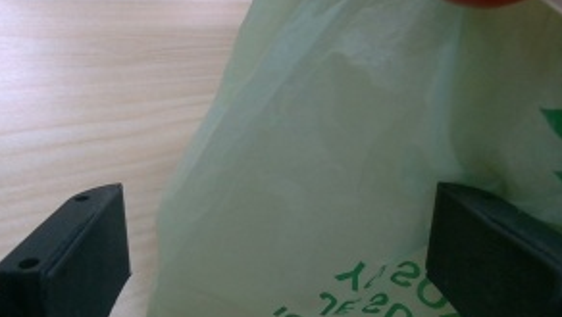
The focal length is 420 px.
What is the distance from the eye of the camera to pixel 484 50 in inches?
3.29

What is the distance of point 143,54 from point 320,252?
19.6 centimetres

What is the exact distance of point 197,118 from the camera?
22.9 cm

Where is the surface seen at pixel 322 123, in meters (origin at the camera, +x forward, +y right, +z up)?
(0.094, 0.009, 0.008)

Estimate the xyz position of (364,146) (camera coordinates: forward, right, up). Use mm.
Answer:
(93, 18, 2)

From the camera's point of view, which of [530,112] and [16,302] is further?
[530,112]

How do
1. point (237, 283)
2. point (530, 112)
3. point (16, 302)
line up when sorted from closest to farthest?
point (16, 302) → point (530, 112) → point (237, 283)

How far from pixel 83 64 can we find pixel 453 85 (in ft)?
0.67

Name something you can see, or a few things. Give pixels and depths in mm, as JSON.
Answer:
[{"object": "bag", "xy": [339, 185], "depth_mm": 95}]

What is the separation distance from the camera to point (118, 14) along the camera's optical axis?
0.879ft

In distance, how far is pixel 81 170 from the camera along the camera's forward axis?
0.18 m

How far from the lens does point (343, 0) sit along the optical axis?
0.291 feet

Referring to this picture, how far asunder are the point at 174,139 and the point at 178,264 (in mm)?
109

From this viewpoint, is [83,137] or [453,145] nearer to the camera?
[453,145]

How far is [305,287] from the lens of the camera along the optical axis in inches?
4.00

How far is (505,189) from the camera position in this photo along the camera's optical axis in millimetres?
89

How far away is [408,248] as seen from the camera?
97 mm

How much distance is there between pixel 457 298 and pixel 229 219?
2.07 inches
